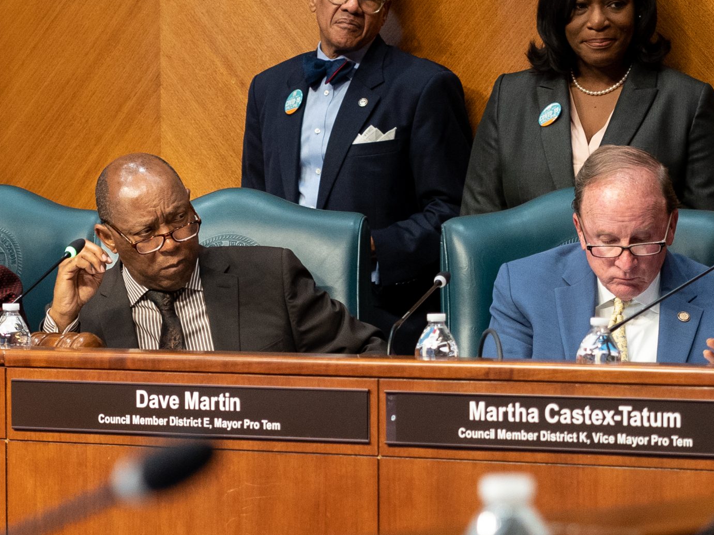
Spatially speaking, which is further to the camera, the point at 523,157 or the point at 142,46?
the point at 142,46

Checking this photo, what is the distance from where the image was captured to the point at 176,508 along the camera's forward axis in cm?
478

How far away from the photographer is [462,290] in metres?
6.83

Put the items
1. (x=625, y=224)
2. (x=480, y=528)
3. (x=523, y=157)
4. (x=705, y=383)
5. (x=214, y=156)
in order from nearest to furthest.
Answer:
1. (x=480, y=528)
2. (x=705, y=383)
3. (x=625, y=224)
4. (x=523, y=157)
5. (x=214, y=156)

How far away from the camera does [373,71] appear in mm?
8520

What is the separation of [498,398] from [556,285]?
1788 millimetres

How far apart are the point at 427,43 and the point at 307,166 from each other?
3.40ft

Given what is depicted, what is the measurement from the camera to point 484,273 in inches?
269

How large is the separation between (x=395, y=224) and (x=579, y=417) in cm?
359

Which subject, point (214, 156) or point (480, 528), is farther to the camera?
point (214, 156)

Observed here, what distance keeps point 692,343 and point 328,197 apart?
2564mm

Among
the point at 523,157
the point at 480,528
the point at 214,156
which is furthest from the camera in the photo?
the point at 214,156

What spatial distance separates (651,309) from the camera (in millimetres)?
6301

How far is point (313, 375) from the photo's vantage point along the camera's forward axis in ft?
15.7

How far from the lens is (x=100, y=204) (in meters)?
6.62

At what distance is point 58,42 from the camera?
10.4 meters

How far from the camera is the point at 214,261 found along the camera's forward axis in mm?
6743

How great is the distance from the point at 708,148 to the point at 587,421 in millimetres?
3619

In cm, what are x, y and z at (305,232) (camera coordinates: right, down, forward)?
(-13, -9, 710)

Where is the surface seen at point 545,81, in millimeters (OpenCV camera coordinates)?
(525, -519, 8201)

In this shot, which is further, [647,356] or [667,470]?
[647,356]

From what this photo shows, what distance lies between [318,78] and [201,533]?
4007 mm

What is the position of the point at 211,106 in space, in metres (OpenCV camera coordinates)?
(-0.50, -0.55, 10.01)
